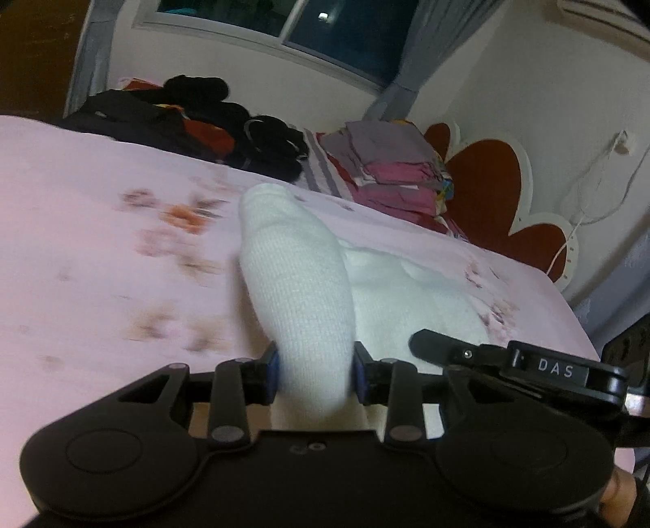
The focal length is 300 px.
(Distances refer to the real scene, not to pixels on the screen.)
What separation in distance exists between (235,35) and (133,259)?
1734 mm

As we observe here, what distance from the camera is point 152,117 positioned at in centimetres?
81.7

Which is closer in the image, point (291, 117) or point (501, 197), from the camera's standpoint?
point (501, 197)

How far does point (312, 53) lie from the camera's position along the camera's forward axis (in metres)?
1.477

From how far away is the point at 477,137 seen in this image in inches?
57.20

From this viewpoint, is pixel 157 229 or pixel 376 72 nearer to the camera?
pixel 157 229

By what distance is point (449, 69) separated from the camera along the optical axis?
158.0cm

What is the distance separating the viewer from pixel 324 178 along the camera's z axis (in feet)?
4.215

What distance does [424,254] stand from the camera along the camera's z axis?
54.5 cm

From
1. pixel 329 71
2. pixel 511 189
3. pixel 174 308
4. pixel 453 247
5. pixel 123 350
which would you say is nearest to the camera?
pixel 123 350

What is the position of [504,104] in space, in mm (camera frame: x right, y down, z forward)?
(1114, -1026, 1352)

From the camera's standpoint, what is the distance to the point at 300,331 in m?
0.139

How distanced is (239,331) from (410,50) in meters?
1.942

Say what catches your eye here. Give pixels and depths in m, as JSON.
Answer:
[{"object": "white knitted garment", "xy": [297, 280], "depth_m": 0.155}, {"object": "pink floral bedspread", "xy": [89, 228], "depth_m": 0.251}, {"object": "red flower-shaped headboard", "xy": [488, 195], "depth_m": 1.377}]

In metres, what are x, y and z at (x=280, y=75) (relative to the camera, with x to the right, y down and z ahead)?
(-0.235, -1.194, 1.515)

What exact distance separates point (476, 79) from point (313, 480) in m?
2.309

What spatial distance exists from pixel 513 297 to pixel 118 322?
0.772 metres

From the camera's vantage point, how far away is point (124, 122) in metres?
0.730
